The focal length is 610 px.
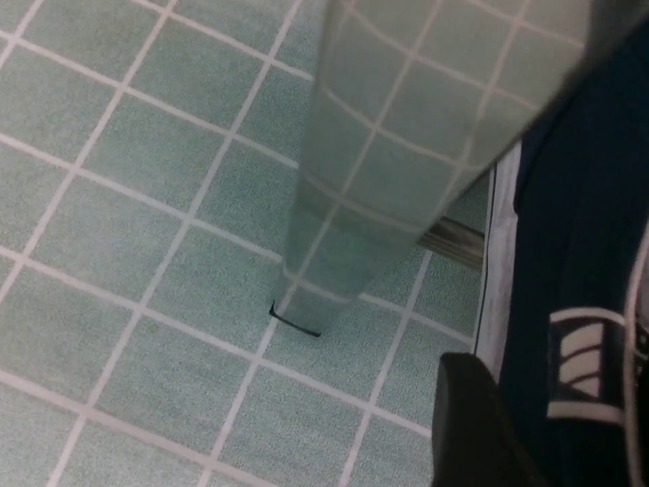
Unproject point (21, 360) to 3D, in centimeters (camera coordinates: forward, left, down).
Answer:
(22.3, 11.0, 4.2)

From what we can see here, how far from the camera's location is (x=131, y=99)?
25.7 centimetres

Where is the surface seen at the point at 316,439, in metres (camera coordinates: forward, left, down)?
(0.229, 0.003, 0.074)

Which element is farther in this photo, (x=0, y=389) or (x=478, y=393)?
(x=0, y=389)

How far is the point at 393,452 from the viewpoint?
0.761ft

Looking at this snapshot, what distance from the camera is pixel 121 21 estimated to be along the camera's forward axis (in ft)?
0.875

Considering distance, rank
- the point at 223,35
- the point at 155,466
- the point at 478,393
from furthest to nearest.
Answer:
the point at 223,35, the point at 155,466, the point at 478,393

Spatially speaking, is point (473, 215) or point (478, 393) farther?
point (473, 215)

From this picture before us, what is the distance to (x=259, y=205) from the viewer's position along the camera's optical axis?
252 mm

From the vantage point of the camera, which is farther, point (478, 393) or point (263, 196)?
point (263, 196)

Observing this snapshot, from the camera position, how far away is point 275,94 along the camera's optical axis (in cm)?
26.7

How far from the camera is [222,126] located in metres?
0.259

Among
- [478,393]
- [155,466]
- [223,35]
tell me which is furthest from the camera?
[223,35]

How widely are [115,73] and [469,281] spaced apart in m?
0.173

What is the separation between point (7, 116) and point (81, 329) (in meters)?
0.093

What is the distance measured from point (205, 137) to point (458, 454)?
0.654ft

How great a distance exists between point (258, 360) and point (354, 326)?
4.0cm

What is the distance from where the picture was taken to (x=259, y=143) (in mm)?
259

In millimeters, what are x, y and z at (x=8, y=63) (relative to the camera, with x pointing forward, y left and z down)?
(254, 130, -74)

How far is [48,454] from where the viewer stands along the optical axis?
21.6 centimetres

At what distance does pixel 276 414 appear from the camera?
0.230 metres

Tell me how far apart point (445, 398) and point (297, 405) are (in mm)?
139

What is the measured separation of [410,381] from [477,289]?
0.161 ft
